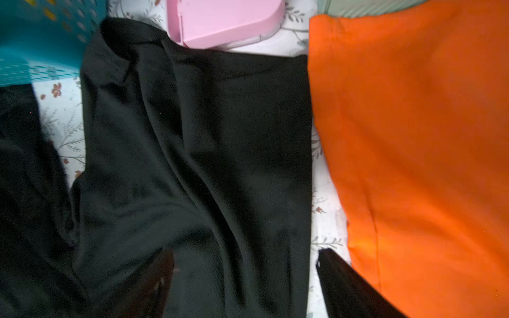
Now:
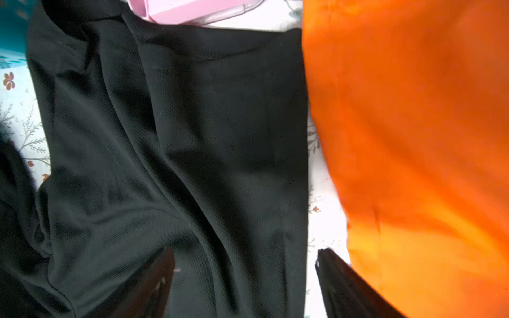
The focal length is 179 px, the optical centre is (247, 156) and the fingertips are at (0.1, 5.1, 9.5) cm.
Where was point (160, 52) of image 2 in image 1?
[190, 71]
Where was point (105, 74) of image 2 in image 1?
[142, 87]
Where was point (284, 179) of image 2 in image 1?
[291, 180]
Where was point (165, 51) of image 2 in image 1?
[194, 69]
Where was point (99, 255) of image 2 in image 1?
[119, 246]
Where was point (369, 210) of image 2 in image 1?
[367, 211]
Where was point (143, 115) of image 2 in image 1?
[171, 121]
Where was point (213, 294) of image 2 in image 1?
[223, 284]
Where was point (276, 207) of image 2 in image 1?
[283, 205]
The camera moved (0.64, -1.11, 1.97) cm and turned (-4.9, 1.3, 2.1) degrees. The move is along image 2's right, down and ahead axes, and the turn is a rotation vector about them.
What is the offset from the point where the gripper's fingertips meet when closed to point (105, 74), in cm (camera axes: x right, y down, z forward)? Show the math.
Match in image 1: (142, 87)
Lens distortion: small
With the camera's turn undone = (142, 87) rotated by (4.9, -1.3, -2.1) degrees = (130, 72)
Shift in x = 130 - 105 = 25 px
Pixels from centre = 130 - 247 = -117 px
Depth = (focal length * move right - pixels from centre * move ahead) / shift = (179 * 0.64 - (-117) * 1.97) / 25 = (114.56 - (-230.49)) / 25 = 345.05 / 25 = 13.8 cm
Right of the camera ~ -11.0 cm
Down from the camera ~ -5.9 cm
From the fingertips = (right, down, depth) - fingertips = (-11.0, -5.9, 13.8) - (0.1, 5.1, 9.5) = (-11.1, -11.0, 4.3) cm
Between the fingers? no
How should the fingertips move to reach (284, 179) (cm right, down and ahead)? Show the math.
Match in image 1: (291, 180)
Lens distortion: small
With the camera's turn undone = (291, 180) rotated by (4.9, -1.3, -2.1) degrees = (287, 163)
Shift in y = 163 - 179 = -16 px
Pixels from centre = 163 - 156 = 7 px
Depth = (focal length * move down - pixels from centre * move ahead) / shift = (179 * (-1.11) - 7 * 1.97) / (-16) = (-198.69 - 13.79) / (-16) = -212.48 / (-16) = 13.3 cm
Right of the camera = (x - centre x) * depth / focal length = (284 - 247) * 13.3 / 179 = 2.7 cm
Down from the camera = (y - centre y) * depth / focal length = (179 - 156) * 13.3 / 179 = 1.7 cm
From the fingertips = (right, down, depth) - fingertips = (2.7, 1.7, 13.3) - (0.1, 5.1, 9.5) = (2.6, -3.4, 3.8) cm
Between the fingers? no
